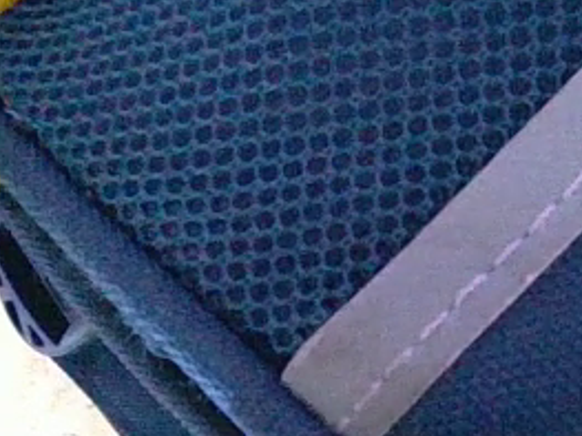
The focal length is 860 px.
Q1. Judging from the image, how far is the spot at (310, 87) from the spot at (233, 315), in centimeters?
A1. Close to 2.1 cm.

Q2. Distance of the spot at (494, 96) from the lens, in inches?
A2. Close to 2.8 in.

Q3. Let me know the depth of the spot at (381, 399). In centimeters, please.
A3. Depth: 6.8 cm.

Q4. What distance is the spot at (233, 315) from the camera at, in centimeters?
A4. Maybe 7.3 cm.

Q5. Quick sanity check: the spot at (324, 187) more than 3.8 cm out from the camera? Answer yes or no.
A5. Yes.

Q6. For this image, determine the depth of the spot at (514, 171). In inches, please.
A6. Somewhere near 2.7 in.

